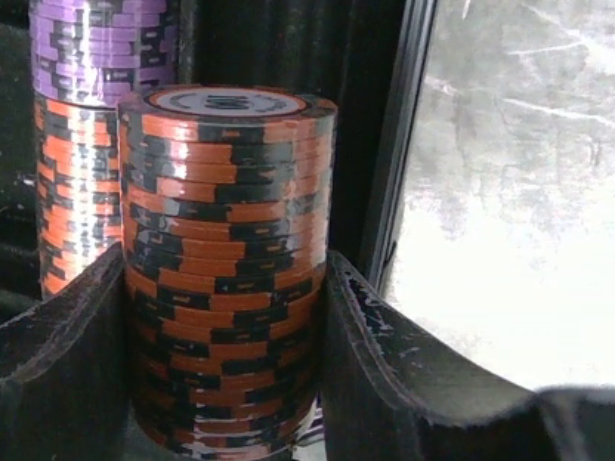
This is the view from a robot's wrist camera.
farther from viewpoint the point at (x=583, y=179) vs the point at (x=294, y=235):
the point at (x=583, y=179)
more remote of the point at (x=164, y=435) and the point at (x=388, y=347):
the point at (x=164, y=435)
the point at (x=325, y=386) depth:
0.130 meters
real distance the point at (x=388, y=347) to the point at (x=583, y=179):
0.116 meters
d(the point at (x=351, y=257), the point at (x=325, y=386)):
0.040 meters
